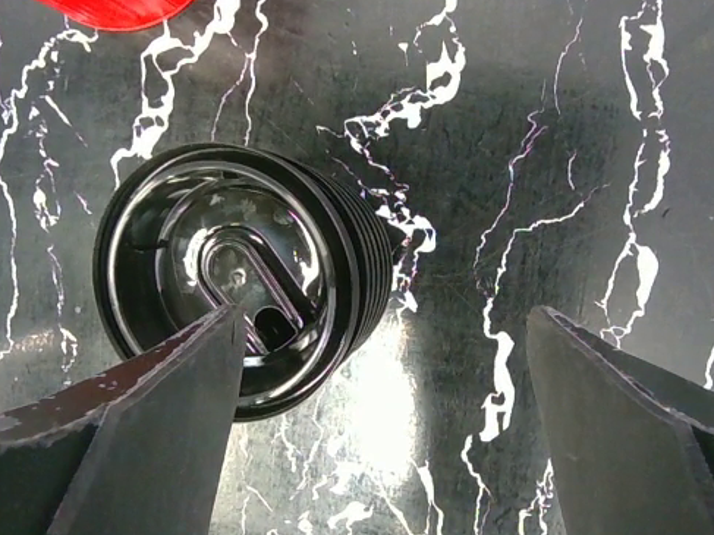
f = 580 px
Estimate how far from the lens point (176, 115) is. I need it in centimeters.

Roughly 27.6 centimeters from the viewpoint.

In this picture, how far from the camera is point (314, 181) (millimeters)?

Approximately 179 millimeters.

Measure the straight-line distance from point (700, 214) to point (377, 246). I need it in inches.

That's roughly 5.7 inches.

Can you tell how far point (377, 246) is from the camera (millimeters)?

219 millimeters, roughly.

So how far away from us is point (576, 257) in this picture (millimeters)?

Estimated at 253 millimeters.

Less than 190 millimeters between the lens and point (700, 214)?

no

